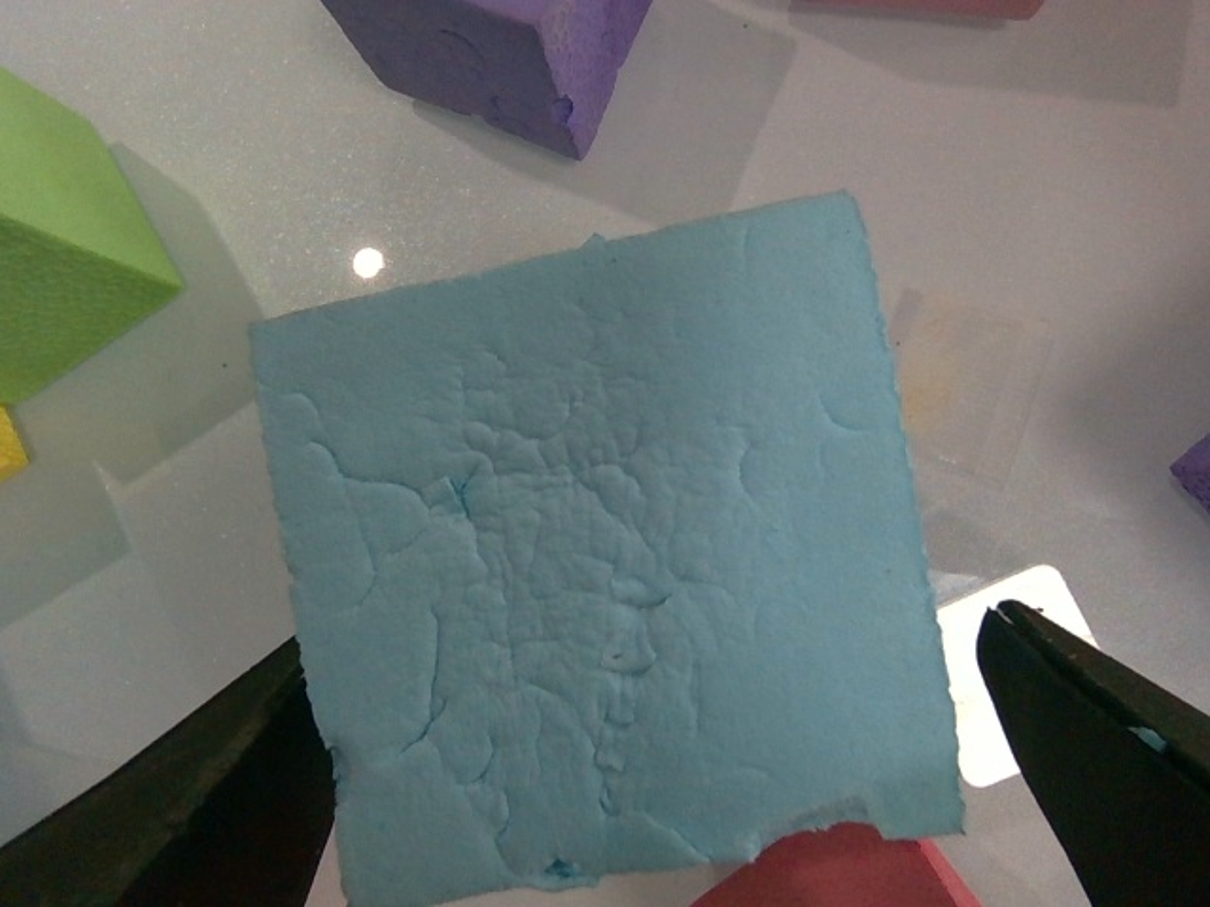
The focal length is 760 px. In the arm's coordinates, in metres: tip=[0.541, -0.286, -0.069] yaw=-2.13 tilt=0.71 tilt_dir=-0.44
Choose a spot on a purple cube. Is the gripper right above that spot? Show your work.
Purple cube: at (526, 65)
Going straight down, the gripper lands at: (669, 622)
Offset right in the picture ≈ -0.030 m
Offset up in the picture ≈ 0.110 m
Picture right, in the arm's axes = (cos(yaw), sin(yaw)) = (cos(-2.13), sin(-2.13)) = (-0.531, -0.848)
Picture up, in the arm's axes = (-sin(yaw), cos(yaw)) = (0.848, -0.531)
Move = offset right × picture right + offset up × picture up = -0.030 × (-0.531, -0.848) + 0.110 × (0.848, -0.531) = (0.109, -0.033) m
Goal = tip + move = (0.541, -0.286) + (0.109, -0.033) = (0.650, -0.319) m
Distance to move = √(0.109² + (-0.033)²) = 0.114 m
Lined up (within 0.02 m)? 0.114 ≥ 0.02, so no
